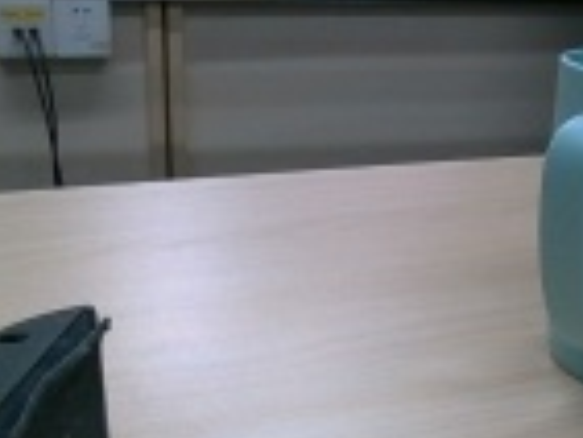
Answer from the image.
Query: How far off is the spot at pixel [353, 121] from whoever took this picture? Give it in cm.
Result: 165.8
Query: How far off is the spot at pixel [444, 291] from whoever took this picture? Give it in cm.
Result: 36.5
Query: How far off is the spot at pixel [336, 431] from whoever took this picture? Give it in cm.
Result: 25.7
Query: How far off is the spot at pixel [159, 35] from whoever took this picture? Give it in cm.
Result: 147.6
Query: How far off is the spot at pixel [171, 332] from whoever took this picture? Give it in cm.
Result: 32.4
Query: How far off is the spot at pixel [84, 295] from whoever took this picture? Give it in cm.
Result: 35.7
